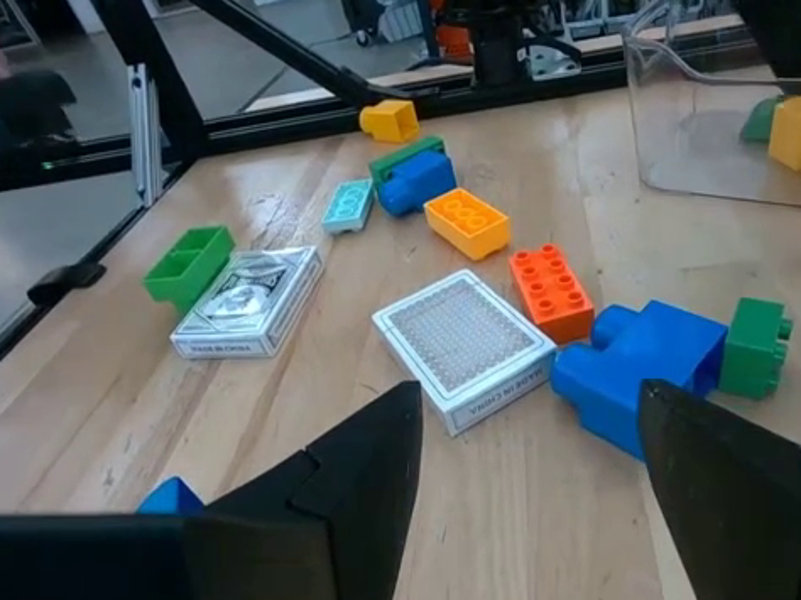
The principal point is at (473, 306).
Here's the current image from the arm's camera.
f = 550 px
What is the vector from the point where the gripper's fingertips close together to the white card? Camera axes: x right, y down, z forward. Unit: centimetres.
-1.9, 0.1, 17.5
